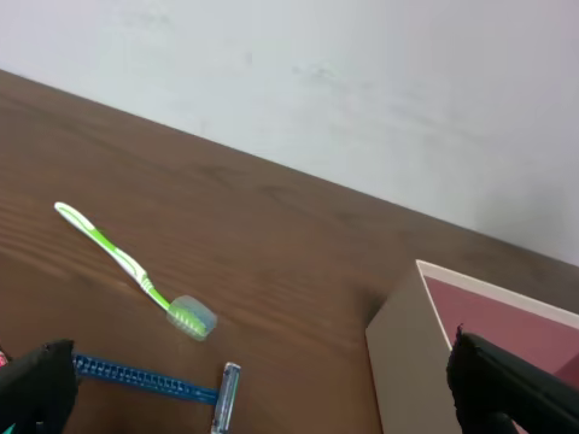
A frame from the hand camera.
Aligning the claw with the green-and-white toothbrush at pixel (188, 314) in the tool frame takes 50 millimeters to the left and 124 millimeters down.
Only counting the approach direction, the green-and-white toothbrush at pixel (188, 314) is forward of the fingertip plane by 163 millimeters.
